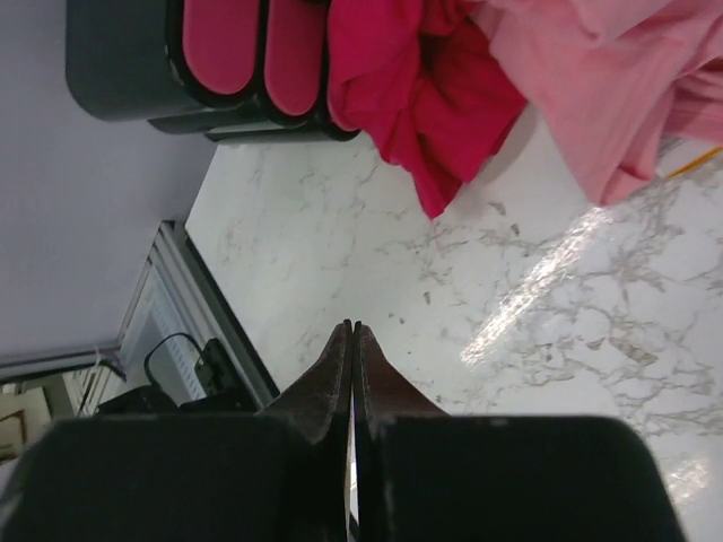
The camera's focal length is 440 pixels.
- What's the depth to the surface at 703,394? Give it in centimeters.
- 24.5 cm or so.
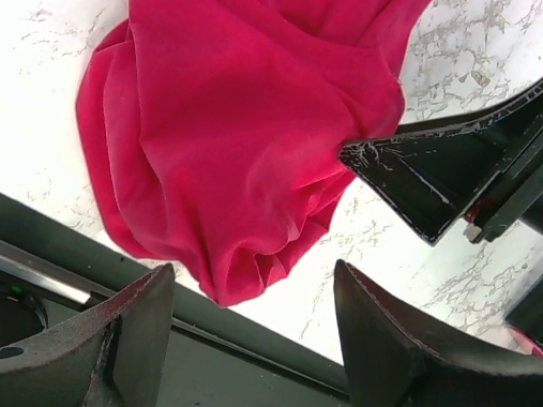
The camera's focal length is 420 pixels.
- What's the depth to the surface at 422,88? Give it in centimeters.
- 36.0 cm or so.
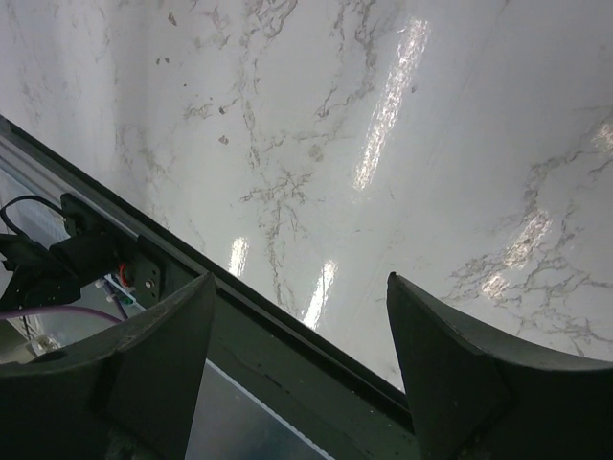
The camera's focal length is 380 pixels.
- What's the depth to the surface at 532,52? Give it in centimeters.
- 19.2 cm or so.
